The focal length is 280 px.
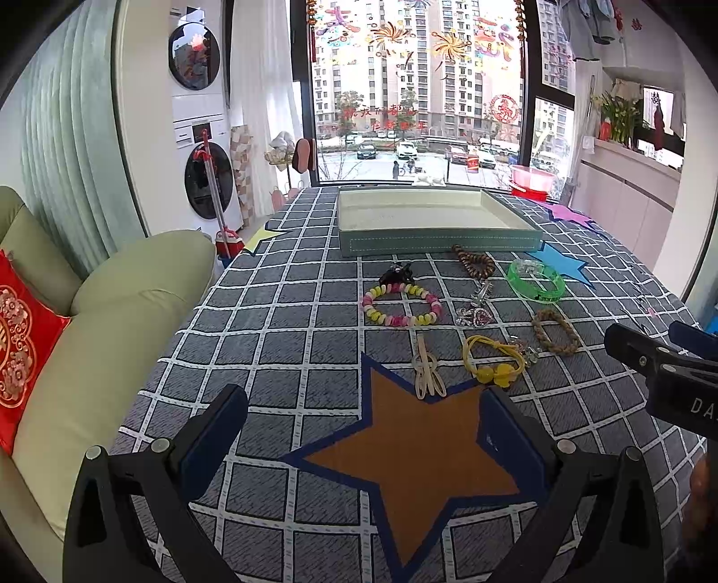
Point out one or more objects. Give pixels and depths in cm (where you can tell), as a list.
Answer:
- red cushion (23, 359)
- pink-yellow bead bracelet (400, 305)
- green bangle (535, 280)
- green sofa (90, 323)
- shallow green tray (438, 246): 33.4 cm
- braided tan bracelet (554, 332)

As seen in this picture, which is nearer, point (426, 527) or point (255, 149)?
point (426, 527)

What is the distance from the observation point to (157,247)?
0.54m

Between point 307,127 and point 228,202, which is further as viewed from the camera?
point 307,127

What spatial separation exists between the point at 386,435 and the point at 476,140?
7.661 feet

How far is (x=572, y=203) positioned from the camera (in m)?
1.70

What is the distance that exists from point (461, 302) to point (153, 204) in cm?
102.8

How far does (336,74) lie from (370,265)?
2114 mm

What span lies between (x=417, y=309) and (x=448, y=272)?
0.08m

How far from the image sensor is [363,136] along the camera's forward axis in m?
1.90

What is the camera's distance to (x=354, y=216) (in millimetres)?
439

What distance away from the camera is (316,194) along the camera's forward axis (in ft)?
1.85

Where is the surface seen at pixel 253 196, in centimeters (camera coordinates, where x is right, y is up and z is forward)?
(-82.0, 83.4, 186.6)

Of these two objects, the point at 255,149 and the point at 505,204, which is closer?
the point at 505,204

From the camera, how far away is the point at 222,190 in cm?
152.9

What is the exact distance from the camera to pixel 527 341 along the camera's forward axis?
0.21m

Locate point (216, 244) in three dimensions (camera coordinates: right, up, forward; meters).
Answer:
(-0.819, 0.354, 1.384)

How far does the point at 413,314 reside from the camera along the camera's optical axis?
24.8cm
